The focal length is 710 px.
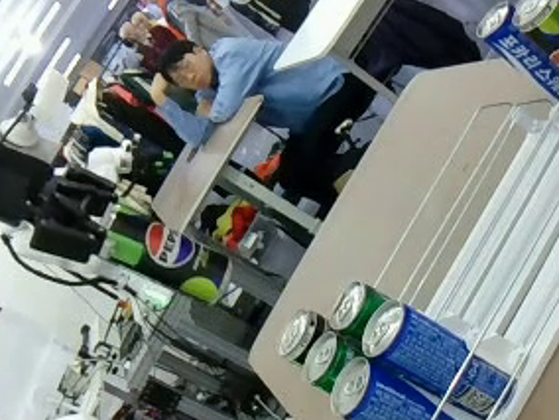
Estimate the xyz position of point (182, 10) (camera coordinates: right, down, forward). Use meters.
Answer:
(-0.761, -1.510, 5.280)

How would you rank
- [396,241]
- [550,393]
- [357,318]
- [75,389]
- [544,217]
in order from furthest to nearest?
[75,389], [396,241], [544,217], [357,318], [550,393]

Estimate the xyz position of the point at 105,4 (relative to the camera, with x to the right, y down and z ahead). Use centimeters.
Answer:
(-133.3, -154.9, 516.7)

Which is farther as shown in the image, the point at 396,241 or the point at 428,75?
the point at 428,75

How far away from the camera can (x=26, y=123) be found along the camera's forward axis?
2.113ft

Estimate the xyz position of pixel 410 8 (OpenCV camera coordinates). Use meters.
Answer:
(0.514, -0.831, 2.823)

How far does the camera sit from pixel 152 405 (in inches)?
113.61

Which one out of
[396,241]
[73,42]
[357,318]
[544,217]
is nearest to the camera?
[357,318]

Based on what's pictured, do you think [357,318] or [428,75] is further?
[428,75]

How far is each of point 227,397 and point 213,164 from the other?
3.563 feet

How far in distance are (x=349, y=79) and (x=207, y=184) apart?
70.9 cm

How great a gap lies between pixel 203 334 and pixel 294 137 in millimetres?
923

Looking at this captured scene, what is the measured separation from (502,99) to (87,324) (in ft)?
10.034

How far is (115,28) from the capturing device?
17.926 feet

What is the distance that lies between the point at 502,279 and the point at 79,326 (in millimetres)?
3179

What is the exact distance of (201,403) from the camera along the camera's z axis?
112.57 inches

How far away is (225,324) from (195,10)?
287.7 cm

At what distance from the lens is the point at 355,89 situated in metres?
2.865

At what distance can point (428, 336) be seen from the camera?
1.809ft

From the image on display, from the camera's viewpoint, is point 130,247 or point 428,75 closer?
point 130,247

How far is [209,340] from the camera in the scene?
9.319 ft

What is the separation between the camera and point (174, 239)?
69.6cm

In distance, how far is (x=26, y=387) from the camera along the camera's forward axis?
2.731m
